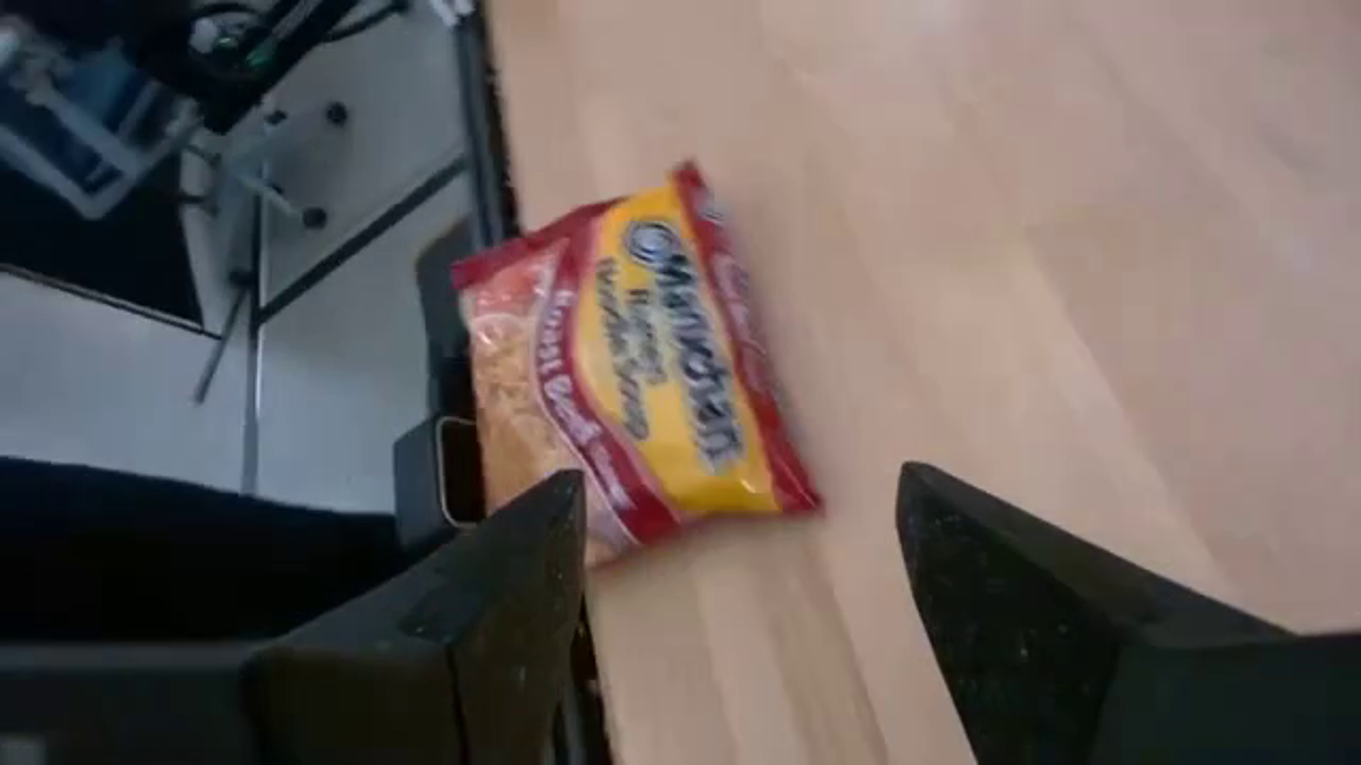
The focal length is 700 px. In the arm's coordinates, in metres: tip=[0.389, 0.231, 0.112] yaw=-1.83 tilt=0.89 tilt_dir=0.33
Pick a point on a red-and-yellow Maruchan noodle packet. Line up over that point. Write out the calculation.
Red-and-yellow Maruchan noodle packet: at (622, 364)
Spot straight below the gripper: (951, 554)
Offset right in the image ≈ -0.086 m
Offset up in the image ≈ 0.062 m
Image right, in the arm's axes = (cos(yaw), sin(yaw)) = (cos(-1.83), sin(-1.83)) = (-0.256, -0.967)
Image up, in the arm's axes = (-sin(yaw), cos(yaw)) = (0.967, -0.256)
Move = offset right · image right + offset up · image up = -0.086 · (-0.256, -0.967) + 0.062 · (0.967, -0.256) = (0.082, 0.067) m
Target = tip + move = (0.389, 0.231) + (0.082, 0.067) = (0.471, 0.298) m
Length of the move = √(0.082² + 0.067²) = 0.106 m
Lined up already (within 0.02 m)? 0.106 ≥ 0.02, so no
